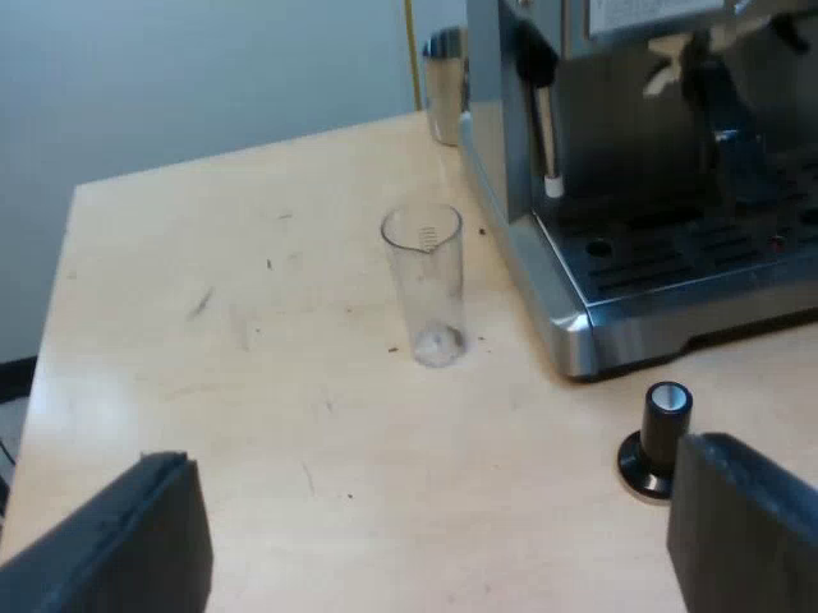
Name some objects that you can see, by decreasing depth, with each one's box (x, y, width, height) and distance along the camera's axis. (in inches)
1. stainless steel cup: [422, 27, 46, 119]; 29.5 in
2. silver espresso machine: [460, 0, 358, 378]; 22.3 in
3. black coffee tamper: [617, 382, 76, 117]; 17.6 in

